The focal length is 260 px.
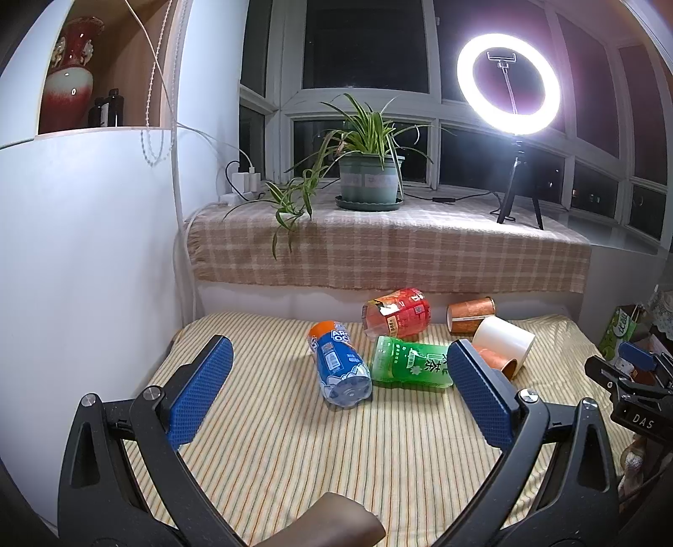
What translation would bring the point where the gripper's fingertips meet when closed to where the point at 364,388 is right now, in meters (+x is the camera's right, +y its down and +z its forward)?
(0.033, 0.113, 0.161)

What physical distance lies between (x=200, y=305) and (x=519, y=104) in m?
0.852

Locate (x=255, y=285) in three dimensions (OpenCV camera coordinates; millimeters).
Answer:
(-161, 34, 496)

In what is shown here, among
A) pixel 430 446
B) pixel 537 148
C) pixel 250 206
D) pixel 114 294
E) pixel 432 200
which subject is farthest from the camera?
pixel 537 148

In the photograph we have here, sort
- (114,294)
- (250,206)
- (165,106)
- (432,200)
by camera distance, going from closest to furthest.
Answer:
(114,294) → (165,106) → (250,206) → (432,200)

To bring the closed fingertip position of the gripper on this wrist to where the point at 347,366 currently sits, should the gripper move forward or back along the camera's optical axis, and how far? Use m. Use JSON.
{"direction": "forward", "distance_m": 0.162}

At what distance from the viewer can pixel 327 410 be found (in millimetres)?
297

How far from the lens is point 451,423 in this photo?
0.867 feet

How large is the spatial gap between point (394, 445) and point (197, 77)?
2.439ft

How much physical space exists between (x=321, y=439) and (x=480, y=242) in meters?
0.409

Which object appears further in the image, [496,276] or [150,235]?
[496,276]

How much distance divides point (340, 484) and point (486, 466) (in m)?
0.169

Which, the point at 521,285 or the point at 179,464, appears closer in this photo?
the point at 179,464

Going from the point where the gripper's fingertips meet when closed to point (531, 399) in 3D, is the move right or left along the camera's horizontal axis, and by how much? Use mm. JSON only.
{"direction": "right", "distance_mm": 64}

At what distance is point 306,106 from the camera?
96.2 centimetres

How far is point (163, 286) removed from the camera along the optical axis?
0.415 m

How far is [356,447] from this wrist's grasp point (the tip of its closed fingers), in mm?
207

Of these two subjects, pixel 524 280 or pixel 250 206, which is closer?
pixel 524 280

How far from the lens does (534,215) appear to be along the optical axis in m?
0.611

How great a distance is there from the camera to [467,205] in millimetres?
654

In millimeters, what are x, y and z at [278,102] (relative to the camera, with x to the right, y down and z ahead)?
(-257, -719, 940)

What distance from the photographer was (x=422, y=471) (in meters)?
0.207

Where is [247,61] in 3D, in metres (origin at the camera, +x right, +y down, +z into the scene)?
(-0.338, -0.771, 0.698)

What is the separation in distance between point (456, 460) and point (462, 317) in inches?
9.97

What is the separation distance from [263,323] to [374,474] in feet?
1.116

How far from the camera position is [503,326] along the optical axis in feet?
1.123

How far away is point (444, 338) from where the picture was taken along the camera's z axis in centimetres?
42.9
